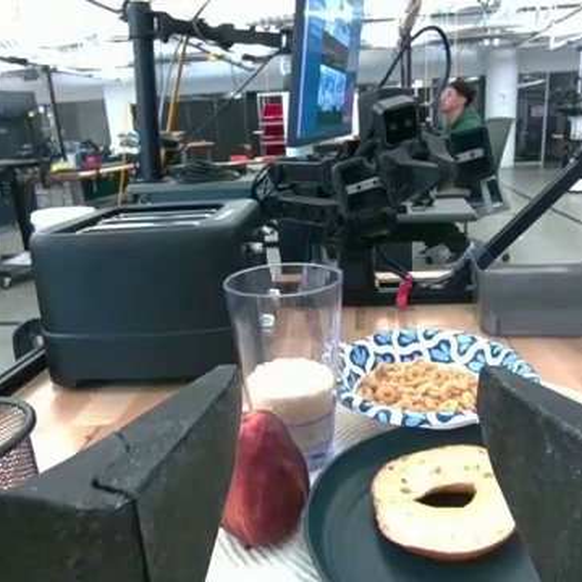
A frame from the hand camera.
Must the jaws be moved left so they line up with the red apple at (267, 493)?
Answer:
yes
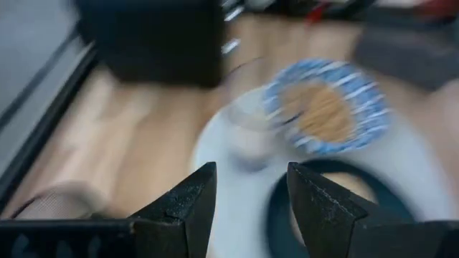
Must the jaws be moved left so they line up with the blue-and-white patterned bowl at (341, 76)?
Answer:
no
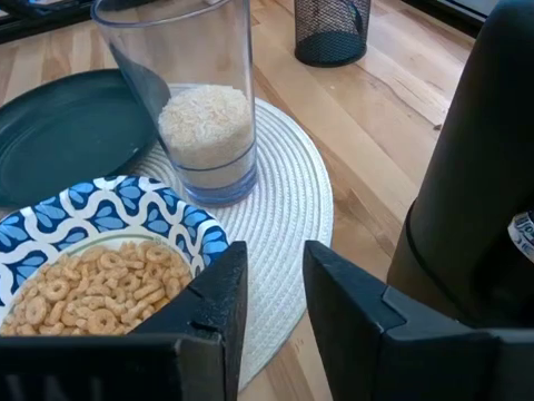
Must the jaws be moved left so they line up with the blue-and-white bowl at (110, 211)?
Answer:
yes
